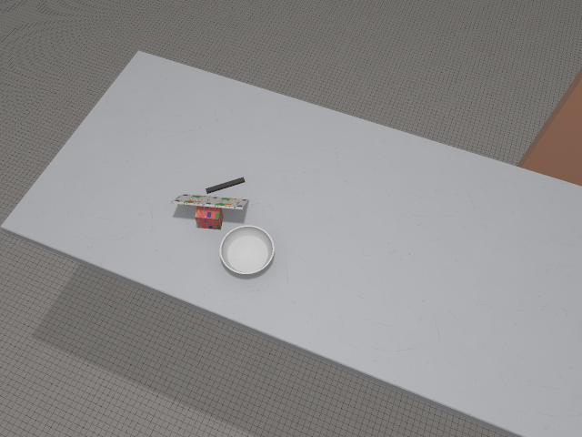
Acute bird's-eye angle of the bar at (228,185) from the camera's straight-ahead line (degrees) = 69 deg
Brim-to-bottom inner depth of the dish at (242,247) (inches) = 0.8 inches
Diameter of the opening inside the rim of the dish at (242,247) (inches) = 3.8 inches
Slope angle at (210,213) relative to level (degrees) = 2 deg
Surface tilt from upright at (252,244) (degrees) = 90 deg
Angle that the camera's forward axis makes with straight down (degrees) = 30 deg
